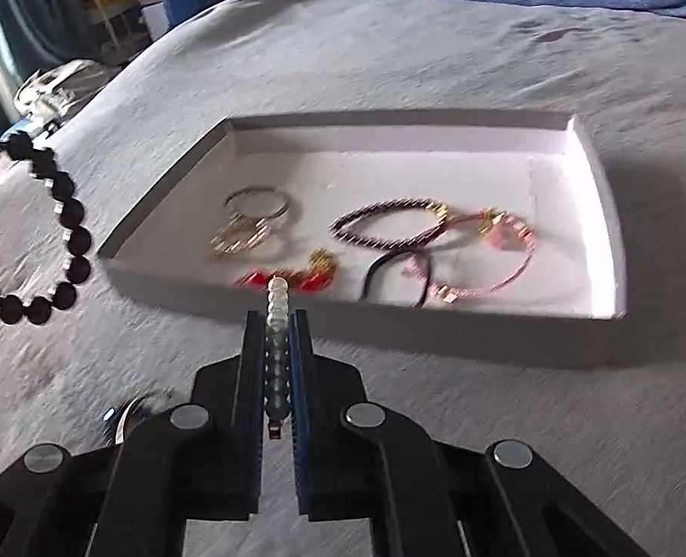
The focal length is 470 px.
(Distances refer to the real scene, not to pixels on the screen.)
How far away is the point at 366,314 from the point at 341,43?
508mm

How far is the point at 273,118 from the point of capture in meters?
0.368

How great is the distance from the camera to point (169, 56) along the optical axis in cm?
62.1

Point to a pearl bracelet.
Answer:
(278,305)

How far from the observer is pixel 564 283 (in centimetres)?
24.0

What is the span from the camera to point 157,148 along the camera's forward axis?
43.3cm

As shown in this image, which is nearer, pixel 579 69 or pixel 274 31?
pixel 579 69

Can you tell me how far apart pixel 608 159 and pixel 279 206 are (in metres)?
0.262

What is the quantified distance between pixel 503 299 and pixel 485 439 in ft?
0.263

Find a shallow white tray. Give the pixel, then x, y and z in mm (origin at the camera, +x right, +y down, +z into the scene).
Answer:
[601,200], at (150, -38, 236)

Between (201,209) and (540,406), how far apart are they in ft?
0.889

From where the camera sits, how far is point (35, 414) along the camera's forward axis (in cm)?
21.8

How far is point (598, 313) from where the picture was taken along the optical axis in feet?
0.702

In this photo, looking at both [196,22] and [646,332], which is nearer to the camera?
[646,332]

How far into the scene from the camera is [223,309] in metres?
0.246

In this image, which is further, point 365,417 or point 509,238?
point 509,238

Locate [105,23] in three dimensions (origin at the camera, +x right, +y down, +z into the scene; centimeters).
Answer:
(-108.4, -117.2, 173.2)

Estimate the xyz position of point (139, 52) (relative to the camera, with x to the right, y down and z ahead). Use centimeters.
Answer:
(-90.9, -102.1, 179.8)

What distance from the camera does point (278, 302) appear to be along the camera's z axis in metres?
0.133
